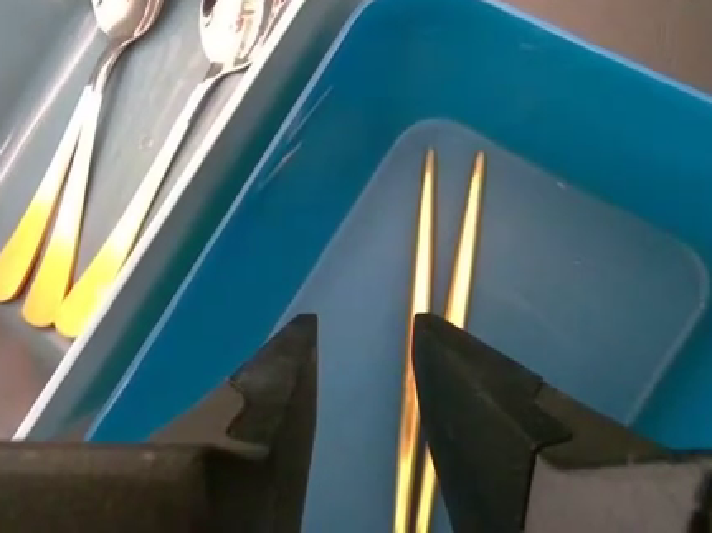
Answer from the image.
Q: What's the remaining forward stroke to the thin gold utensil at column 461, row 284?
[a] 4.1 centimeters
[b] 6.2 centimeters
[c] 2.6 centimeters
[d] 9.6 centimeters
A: b
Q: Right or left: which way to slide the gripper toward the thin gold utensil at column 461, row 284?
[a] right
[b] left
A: a
